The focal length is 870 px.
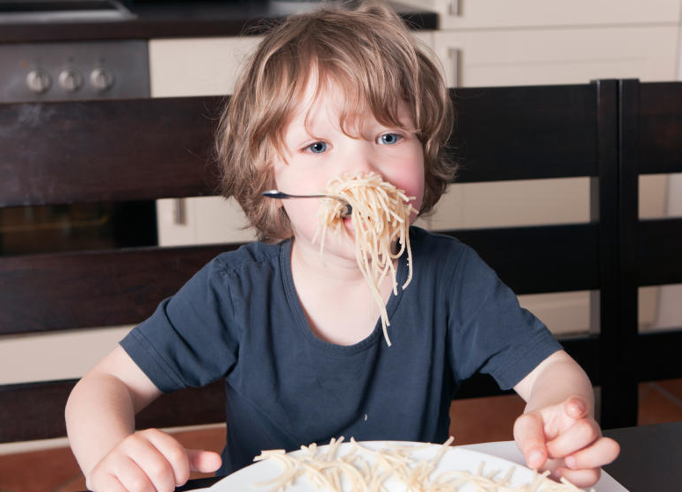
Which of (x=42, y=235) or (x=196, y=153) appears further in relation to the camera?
(x=42, y=235)

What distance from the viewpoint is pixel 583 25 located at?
2.20m

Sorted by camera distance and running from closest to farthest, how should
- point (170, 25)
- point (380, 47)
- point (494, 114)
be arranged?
1. point (380, 47)
2. point (494, 114)
3. point (170, 25)

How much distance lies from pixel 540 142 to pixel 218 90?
109 cm

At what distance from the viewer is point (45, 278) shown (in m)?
1.04

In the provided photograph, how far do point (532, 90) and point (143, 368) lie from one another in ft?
2.03

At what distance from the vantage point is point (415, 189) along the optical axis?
2.96ft

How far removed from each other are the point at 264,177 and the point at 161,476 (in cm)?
41

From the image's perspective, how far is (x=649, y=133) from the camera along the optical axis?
3.85 ft

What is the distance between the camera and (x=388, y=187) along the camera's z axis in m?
0.85

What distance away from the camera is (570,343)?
113 centimetres

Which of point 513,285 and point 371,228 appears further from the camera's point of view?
point 513,285

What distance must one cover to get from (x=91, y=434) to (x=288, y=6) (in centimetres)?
169

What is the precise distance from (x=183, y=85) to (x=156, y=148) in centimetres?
101

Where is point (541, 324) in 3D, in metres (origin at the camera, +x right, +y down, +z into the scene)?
(0.22, 0.09, 0.96)

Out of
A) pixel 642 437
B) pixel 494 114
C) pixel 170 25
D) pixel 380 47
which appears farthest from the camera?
pixel 170 25

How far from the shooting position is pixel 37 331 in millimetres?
1056

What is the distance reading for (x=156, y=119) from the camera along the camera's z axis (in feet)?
3.46

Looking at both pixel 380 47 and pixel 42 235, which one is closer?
pixel 380 47

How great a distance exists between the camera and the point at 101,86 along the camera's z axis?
77.8 inches

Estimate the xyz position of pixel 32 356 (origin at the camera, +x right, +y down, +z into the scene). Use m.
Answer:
(-0.76, 0.27, 2.14)

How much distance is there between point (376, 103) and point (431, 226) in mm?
1137

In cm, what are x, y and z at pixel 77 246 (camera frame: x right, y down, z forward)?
(-66, 0, 217)
